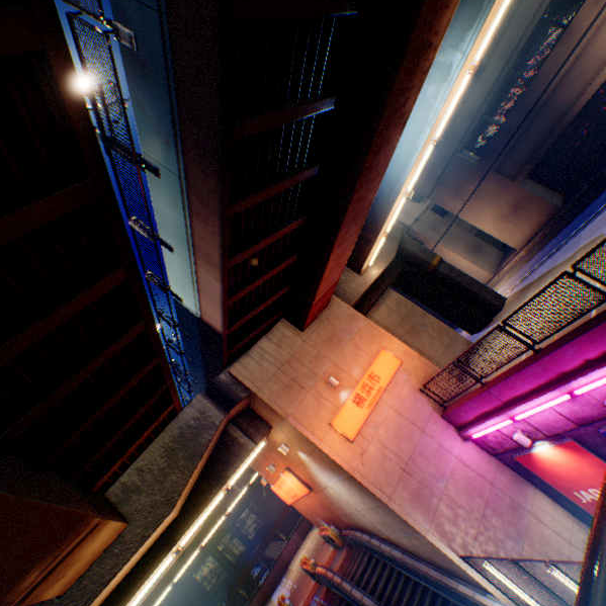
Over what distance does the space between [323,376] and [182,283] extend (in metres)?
6.75

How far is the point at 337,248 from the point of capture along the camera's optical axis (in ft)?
35.9

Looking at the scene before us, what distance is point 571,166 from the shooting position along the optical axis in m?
24.2

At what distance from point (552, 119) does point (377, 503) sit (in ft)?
85.5

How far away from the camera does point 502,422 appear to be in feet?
37.0

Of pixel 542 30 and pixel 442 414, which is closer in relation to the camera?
pixel 442 414

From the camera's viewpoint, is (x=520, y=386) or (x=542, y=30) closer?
(x=520, y=386)

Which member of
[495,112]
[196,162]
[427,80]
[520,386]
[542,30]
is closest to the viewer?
[196,162]

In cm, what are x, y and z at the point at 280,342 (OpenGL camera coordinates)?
(-99, -175, -1412)

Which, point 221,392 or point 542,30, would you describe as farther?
point 542,30

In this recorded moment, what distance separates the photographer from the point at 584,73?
2008 centimetres

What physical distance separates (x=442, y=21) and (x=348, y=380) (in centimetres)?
1143

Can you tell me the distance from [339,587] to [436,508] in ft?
17.5

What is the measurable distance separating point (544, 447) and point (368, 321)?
7990mm

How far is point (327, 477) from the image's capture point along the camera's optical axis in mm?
13339

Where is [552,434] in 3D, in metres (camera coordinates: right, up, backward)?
(8.06, -4.26, -10.50)

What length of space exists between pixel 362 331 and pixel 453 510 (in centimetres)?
762

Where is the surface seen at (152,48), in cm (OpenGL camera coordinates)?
(-257, 432, -555)

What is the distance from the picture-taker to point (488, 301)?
64.9ft

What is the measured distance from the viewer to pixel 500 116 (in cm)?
2423

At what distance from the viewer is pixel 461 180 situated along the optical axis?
2721 centimetres

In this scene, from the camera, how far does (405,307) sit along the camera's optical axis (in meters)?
20.8

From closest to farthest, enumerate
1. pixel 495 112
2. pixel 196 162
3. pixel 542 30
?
pixel 196 162
pixel 542 30
pixel 495 112
